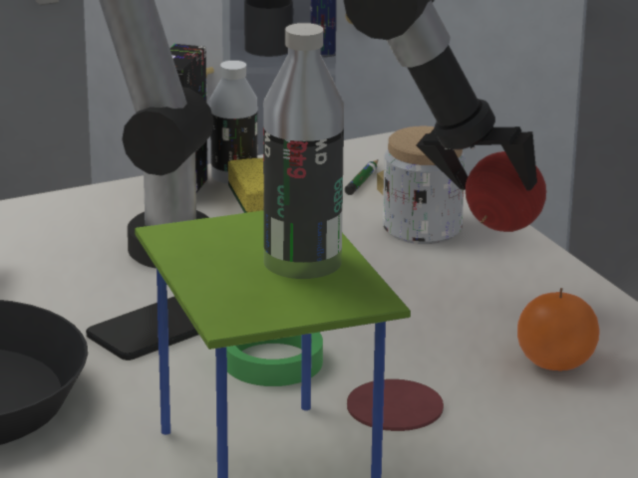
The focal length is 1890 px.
Can you tell if the jar @ (419, 192) is more than 4 m away from the camera?
No
Which of the marker @ (361, 177) and the bottle @ (303, 162) is at the greater distance from the camera?
The marker
i need the depth for the coaster @ (400, 404)
1.76 m
Quick check: how far is the coaster @ (400, 404) from the bottle @ (303, 162)?
0.34 m
From the camera's point of view, is the point at (567, 359) more than 4 m away?
No
Please report the distance between the lens and the point at (420, 420).
1.74 m
